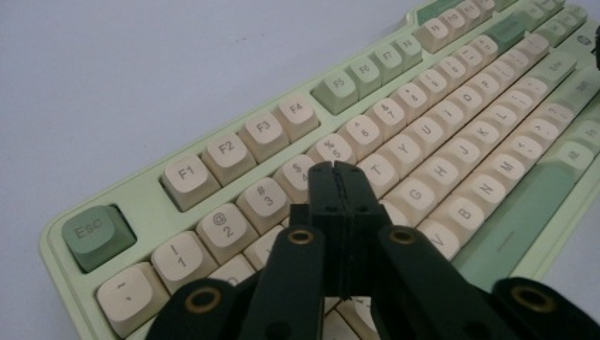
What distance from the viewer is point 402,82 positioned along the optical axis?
172mm

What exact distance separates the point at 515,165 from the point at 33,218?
0.23 metres

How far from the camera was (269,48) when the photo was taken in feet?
0.74

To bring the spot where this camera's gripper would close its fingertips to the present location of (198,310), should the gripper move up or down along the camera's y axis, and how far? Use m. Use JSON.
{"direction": "down", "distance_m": 0.018}

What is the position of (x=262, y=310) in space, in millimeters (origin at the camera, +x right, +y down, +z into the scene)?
(-6, 23, 50)

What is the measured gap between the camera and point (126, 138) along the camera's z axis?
0.17 metres

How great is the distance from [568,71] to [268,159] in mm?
196

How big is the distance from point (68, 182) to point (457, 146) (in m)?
0.20

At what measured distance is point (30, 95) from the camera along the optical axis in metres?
0.19

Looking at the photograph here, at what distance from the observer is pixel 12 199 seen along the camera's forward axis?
0.495ft

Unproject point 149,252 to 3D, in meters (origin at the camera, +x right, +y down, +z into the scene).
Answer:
(-0.055, 0.030, 0.112)

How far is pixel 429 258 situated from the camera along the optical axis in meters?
0.06

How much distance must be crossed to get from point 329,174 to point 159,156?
0.12 m

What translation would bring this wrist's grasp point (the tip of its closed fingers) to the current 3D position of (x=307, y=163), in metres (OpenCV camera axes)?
(-0.006, -0.010, 0.017)

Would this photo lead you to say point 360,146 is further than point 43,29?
No

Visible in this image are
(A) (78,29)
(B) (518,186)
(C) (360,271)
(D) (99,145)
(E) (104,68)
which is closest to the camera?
(C) (360,271)

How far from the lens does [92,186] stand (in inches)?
6.19

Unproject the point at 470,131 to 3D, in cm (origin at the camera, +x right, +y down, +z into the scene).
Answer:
(8.7, -2.0, 15.5)

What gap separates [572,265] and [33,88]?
1.047 feet

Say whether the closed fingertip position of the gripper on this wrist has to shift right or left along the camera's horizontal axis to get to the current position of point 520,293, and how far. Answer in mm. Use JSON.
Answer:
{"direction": "right", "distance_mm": 31}

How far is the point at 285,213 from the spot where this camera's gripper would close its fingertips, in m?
0.02

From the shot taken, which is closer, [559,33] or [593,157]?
[593,157]

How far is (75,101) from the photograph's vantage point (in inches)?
7.39

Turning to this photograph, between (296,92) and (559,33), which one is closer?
(296,92)

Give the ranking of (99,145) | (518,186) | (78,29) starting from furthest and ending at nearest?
1. (78,29)
2. (99,145)
3. (518,186)

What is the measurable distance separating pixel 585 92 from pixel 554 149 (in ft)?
0.18

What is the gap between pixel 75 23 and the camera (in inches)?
9.03
